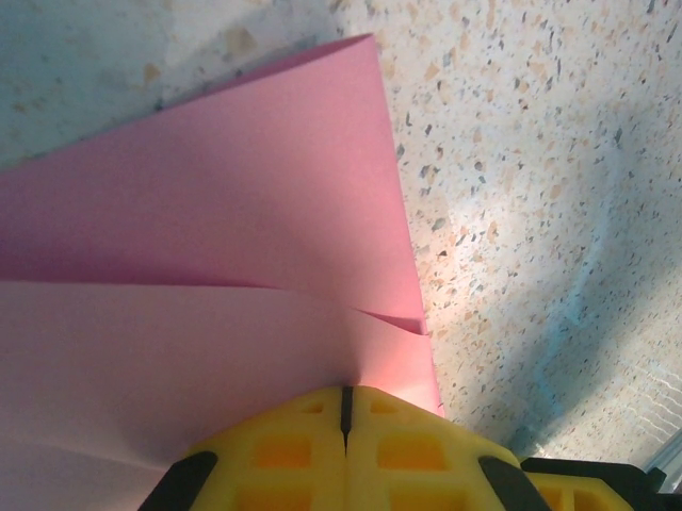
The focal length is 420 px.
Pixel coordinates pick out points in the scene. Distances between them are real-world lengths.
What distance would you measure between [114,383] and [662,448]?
1.557 ft

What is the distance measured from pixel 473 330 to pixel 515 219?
0.105ft

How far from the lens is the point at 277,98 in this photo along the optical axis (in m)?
0.057

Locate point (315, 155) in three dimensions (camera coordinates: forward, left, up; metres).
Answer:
(0.064, 0.004, 0.015)

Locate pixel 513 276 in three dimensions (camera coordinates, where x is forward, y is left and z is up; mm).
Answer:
(114, -47, -6)

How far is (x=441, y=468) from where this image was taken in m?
0.061

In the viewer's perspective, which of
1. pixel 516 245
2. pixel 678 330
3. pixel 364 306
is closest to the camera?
pixel 364 306

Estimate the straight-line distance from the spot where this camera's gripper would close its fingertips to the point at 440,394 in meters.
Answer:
0.037

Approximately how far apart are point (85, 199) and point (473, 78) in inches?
2.69

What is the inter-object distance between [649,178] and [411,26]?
11.5 centimetres

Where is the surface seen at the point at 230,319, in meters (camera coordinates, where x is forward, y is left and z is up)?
(0.069, 0.018, -0.011)

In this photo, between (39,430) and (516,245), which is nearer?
(39,430)

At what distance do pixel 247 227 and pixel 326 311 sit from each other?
24 millimetres

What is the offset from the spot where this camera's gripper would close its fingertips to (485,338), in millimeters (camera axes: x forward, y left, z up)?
(26, -40, 10)

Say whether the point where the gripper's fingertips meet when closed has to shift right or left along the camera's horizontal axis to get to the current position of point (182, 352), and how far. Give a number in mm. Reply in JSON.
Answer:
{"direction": "left", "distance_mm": 27}

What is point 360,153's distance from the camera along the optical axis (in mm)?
68

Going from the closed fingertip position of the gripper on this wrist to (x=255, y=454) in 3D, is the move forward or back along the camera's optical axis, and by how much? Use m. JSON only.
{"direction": "back", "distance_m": 0.028}

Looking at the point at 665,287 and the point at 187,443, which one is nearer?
the point at 187,443

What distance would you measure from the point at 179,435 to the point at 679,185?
0.604 feet

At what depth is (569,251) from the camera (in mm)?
126

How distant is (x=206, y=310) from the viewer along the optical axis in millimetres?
66

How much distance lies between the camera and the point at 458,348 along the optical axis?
0.113m

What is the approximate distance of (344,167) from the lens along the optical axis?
2.66 inches

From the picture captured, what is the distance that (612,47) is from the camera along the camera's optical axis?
97 mm

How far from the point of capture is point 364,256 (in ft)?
0.255

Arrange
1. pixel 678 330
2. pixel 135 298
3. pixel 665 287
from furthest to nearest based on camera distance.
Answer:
1. pixel 678 330
2. pixel 665 287
3. pixel 135 298

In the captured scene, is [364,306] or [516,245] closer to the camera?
[364,306]
